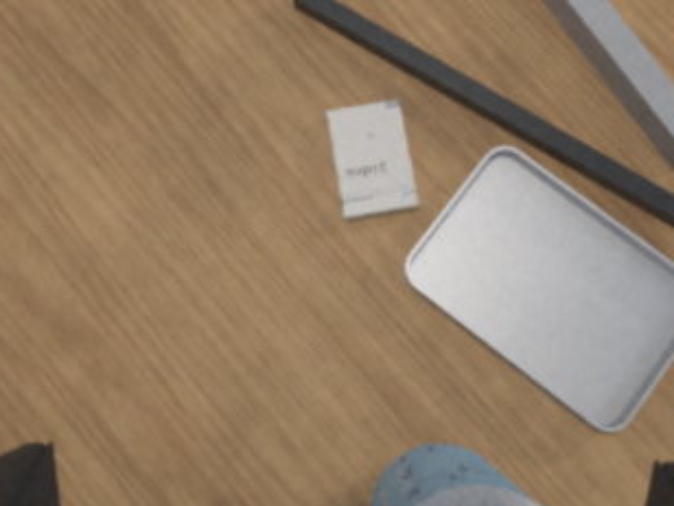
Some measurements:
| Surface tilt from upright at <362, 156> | 90° |
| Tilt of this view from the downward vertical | 7° |
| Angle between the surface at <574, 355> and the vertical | 90° |
